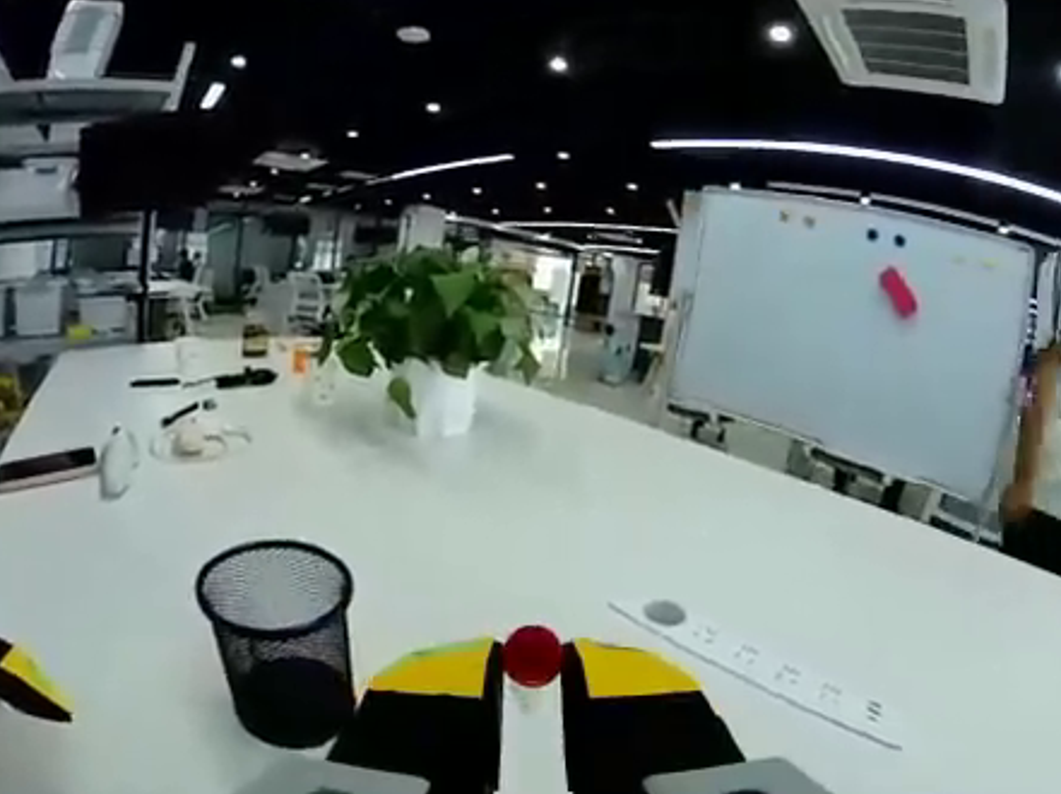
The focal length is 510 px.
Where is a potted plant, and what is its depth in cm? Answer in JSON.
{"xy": [427, 311], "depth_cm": 70.2}
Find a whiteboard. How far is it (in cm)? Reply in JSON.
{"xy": [797, 345], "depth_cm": 109.3}
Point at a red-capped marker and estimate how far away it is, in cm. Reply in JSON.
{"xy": [535, 653], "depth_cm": 10.5}
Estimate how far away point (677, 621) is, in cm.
41.7
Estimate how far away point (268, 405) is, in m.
0.897
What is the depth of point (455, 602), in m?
0.414
